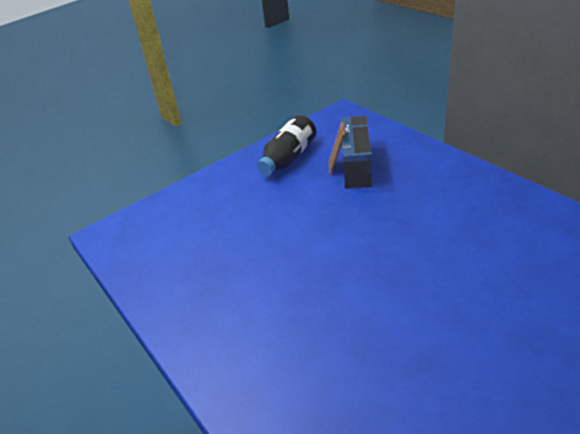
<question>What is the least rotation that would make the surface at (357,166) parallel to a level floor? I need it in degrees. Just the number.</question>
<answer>90</answer>
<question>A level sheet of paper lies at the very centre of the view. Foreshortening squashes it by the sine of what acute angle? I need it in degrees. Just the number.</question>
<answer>39</answer>
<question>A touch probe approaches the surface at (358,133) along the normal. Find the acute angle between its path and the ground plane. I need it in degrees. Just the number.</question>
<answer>90</answer>
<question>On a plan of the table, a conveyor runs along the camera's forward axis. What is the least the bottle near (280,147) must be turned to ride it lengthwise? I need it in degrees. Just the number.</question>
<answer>35</answer>
